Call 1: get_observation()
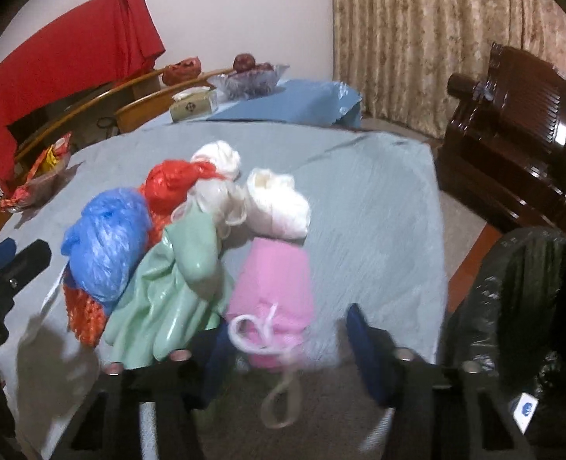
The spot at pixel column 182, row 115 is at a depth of 54.3 centimeters.
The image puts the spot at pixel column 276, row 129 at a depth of 37.4 centimeters.
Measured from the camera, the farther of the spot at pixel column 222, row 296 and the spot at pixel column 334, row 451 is the spot at pixel column 222, row 296.
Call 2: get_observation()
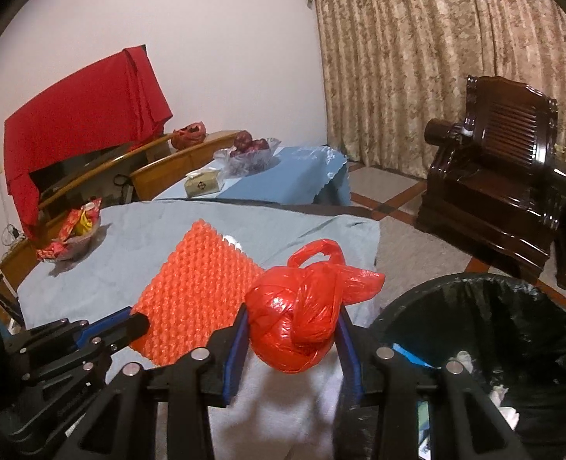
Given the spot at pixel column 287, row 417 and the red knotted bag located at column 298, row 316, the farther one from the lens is the spot at pixel column 287, row 417.
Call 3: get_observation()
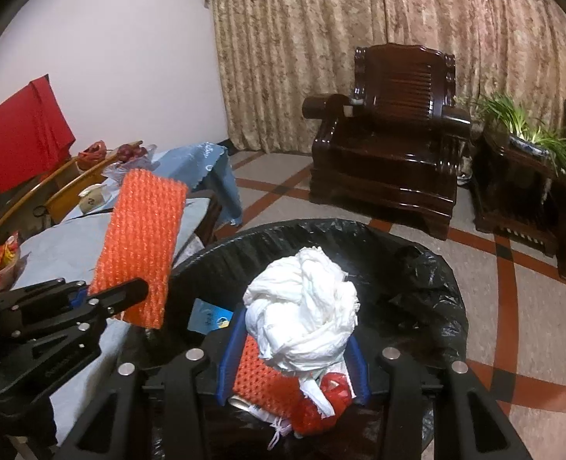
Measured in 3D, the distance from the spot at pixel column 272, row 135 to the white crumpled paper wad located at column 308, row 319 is 242.1 centimeters.
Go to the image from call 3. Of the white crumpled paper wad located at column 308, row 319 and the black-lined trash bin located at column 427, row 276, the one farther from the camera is the black-lined trash bin.
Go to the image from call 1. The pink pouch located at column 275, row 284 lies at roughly 12.1 centimeters from the camera.
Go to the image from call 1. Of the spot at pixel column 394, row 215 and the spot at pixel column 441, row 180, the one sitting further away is the spot at pixel column 441, row 180.
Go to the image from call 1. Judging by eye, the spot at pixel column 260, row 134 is 36.9 centimeters from the camera.
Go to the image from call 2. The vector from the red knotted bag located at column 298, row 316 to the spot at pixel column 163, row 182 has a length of 147.0 centimeters.
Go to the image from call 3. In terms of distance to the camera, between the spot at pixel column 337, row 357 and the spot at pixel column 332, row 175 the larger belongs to the spot at pixel column 332, row 175.
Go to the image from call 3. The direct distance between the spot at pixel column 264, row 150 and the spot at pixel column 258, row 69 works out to 86.8 centimeters.
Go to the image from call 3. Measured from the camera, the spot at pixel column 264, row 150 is 240.6 centimeters away.
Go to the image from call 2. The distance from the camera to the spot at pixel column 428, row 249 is 107.7 centimeters.
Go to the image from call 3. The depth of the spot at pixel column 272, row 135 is 230.2 centimeters.
